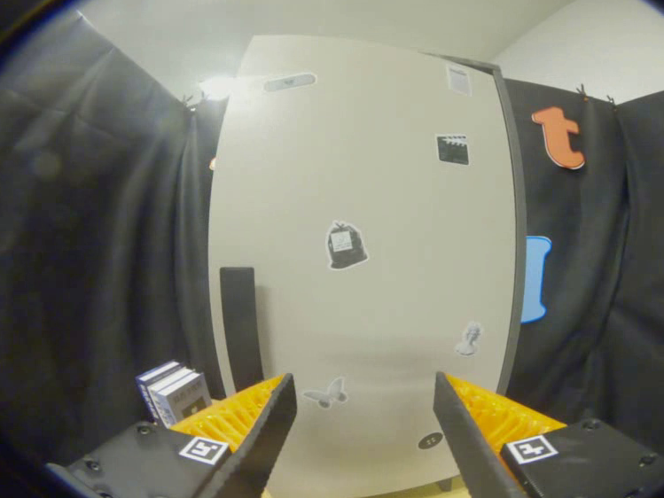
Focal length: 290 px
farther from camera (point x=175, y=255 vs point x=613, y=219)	point x=175, y=255
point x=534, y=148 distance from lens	689 millimeters
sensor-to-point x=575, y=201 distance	662 millimeters
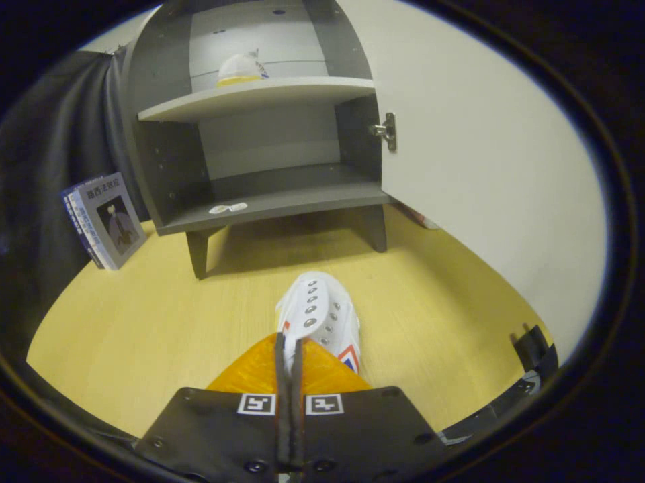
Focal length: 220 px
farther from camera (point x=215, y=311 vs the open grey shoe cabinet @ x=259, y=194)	the open grey shoe cabinet @ x=259, y=194
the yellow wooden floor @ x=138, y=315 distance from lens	249 millimeters
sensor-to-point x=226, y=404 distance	54 millimeters
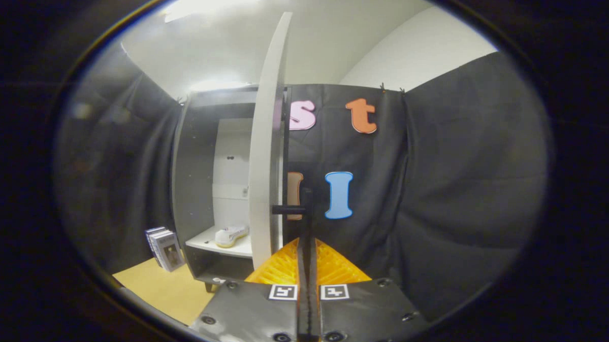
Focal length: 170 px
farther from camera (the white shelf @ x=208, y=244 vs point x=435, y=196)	point x=435, y=196
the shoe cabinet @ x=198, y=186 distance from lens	580 millimeters
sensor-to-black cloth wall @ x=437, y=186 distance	662 millimeters
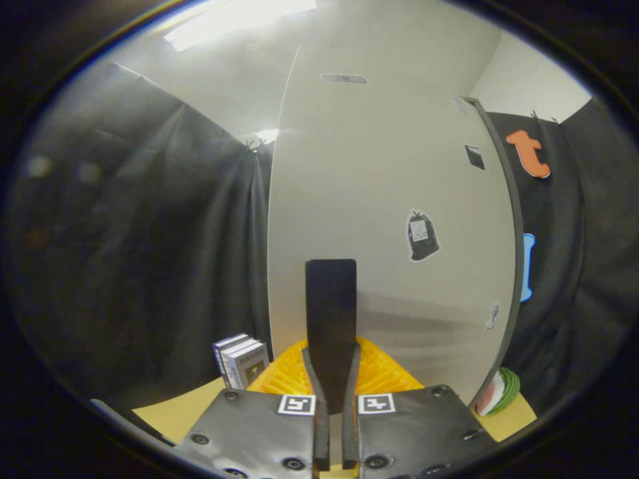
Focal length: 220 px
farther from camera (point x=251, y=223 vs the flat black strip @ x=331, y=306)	point x=251, y=223
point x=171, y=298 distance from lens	618 millimeters
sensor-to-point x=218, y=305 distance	822 millimeters
